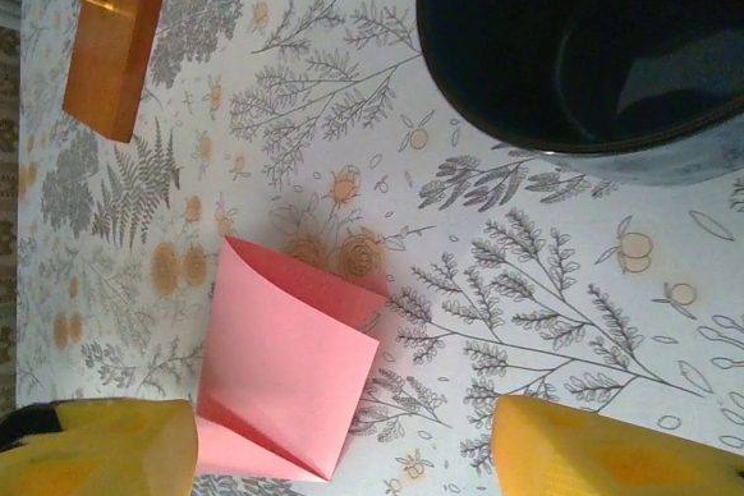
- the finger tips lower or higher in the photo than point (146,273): lower
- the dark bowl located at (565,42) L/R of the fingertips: right
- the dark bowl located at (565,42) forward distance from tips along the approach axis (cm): 11.6
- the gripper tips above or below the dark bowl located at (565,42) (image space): below
